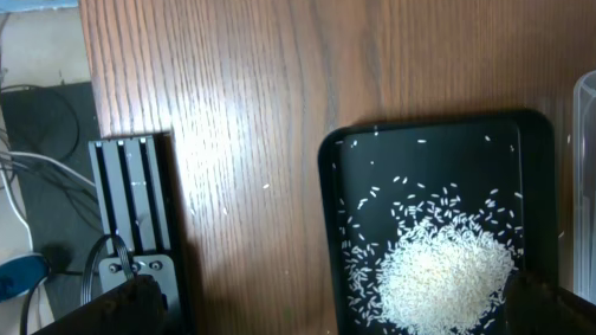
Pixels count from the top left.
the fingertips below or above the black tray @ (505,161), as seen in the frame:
below
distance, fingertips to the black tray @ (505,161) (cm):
29.5
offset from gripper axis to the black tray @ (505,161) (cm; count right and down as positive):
15.7, 8.2
